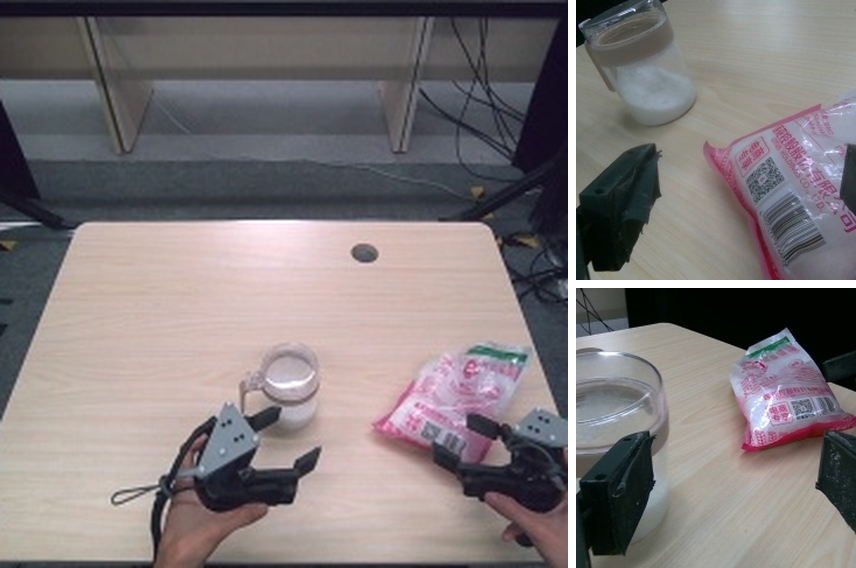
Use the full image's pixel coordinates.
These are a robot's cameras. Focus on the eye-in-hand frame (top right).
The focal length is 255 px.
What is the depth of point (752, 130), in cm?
24.4
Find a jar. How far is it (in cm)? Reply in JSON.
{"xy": [641, 70], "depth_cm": 23.5}
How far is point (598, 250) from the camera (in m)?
0.064
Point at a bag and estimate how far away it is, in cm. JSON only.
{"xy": [807, 166], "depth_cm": 12.9}
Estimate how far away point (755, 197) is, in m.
0.140
